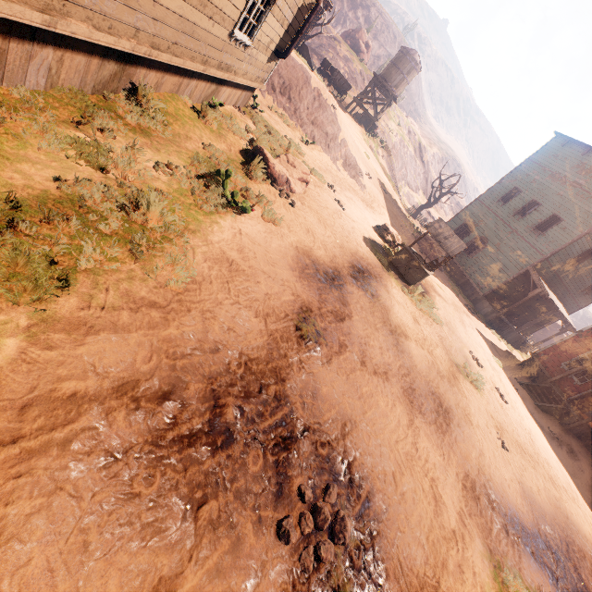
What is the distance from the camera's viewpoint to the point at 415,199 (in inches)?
1645

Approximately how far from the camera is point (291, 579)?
95.1 inches

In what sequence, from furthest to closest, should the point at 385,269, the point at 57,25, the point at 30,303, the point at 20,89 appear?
the point at 385,269 > the point at 20,89 > the point at 57,25 > the point at 30,303

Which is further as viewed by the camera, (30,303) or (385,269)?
(385,269)

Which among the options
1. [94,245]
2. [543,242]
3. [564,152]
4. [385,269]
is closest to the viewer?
[94,245]

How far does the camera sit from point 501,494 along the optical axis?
570 cm

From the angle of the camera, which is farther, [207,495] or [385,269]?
[385,269]

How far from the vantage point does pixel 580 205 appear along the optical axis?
18.1 meters

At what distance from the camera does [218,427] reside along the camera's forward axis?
2793 mm

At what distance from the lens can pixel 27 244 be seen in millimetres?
2607

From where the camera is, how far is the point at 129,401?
2.41 meters

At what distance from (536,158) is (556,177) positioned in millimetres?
2576

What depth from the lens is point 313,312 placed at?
17.3ft

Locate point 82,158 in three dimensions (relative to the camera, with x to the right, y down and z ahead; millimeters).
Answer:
(-2635, -1698, 3658)

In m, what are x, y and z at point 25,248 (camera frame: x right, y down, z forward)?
(-2.36, -0.42, 2.58)

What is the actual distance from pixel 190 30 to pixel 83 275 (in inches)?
212

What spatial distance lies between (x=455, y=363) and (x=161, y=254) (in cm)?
882

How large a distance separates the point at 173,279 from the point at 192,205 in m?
1.76

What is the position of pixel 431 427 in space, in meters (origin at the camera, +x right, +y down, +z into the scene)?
(2.56, 2.49, 5.60)

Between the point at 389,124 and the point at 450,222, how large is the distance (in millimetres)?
22469

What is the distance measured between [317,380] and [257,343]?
1.06 meters

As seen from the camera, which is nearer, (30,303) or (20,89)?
(30,303)

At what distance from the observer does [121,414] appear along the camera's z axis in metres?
2.29
